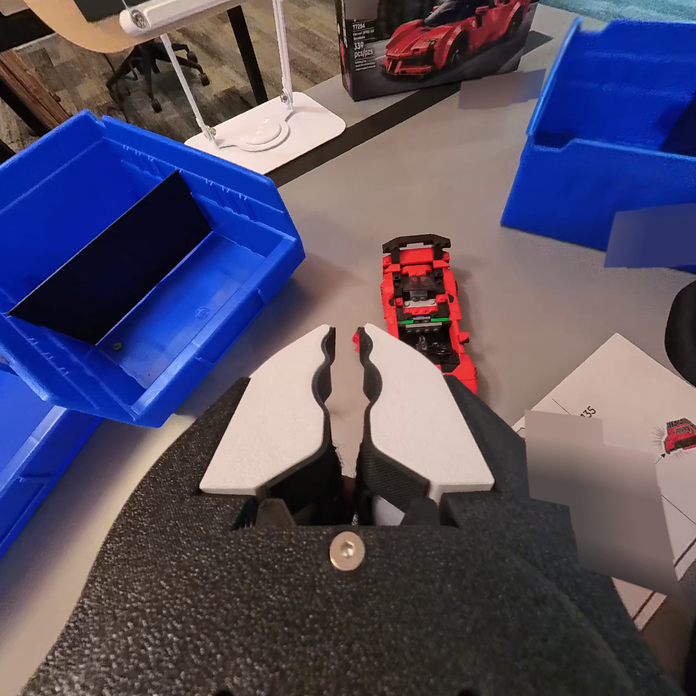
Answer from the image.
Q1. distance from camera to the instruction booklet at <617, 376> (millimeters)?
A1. 246 mm

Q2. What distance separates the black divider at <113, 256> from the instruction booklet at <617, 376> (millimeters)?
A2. 472 mm

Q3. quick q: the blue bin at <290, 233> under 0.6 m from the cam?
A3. Yes

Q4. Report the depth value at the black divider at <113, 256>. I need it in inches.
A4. 11 in

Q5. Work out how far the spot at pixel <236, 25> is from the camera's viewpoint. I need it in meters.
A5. 1.38 m

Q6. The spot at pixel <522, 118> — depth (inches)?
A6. 16 in

